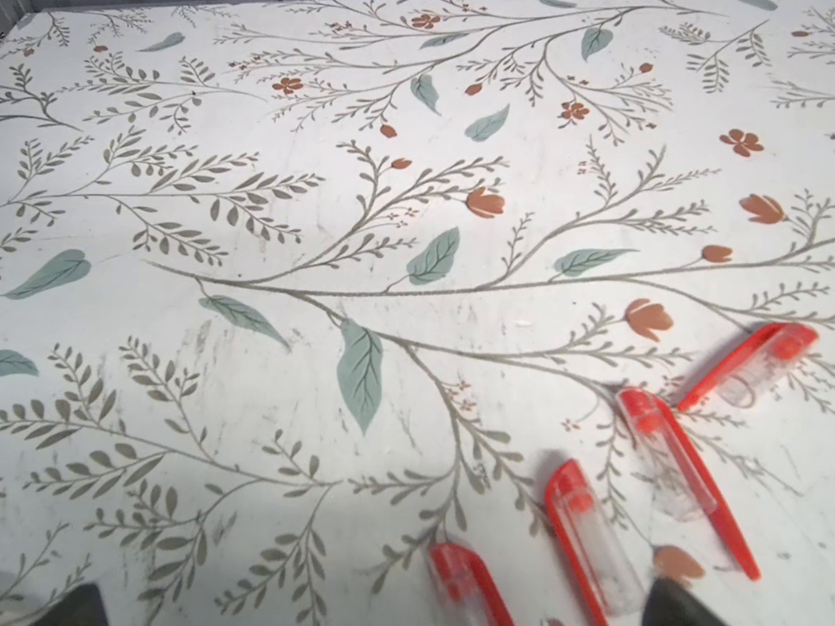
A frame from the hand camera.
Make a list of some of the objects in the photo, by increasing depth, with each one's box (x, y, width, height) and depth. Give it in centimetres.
- clear plastic container: [547, 461, 99, 156], 13.5 cm
- clear plastic container: [620, 388, 98, 133], 14.6 cm
- clear plastic container: [679, 323, 139, 89], 16.0 cm

